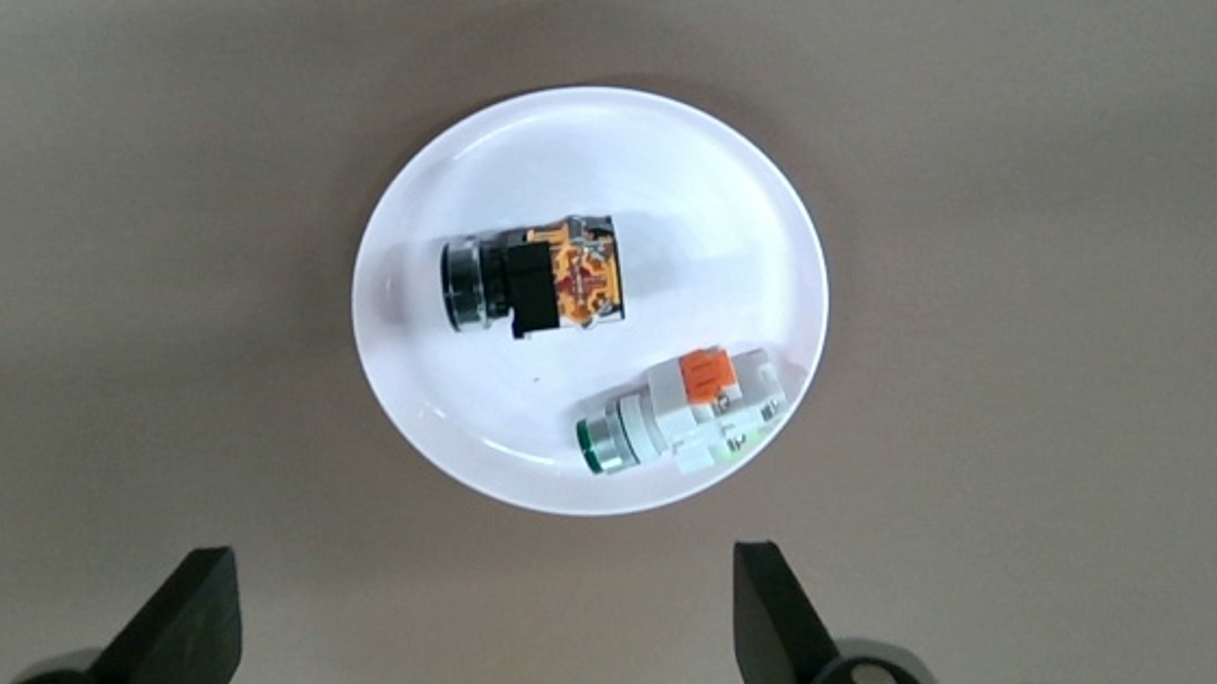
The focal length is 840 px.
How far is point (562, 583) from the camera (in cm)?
40.1
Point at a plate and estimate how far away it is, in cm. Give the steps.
Location: (721, 259)
Edge pixels: (352, 300), (827, 300)
Span in the image = 827 - 352 = 475 px
Real span: about 18.5 cm
Distance = focal length * real span / span in the image = 840 * 18.5 / 475 = 32.7 cm
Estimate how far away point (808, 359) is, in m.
0.331
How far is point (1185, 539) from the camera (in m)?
0.379
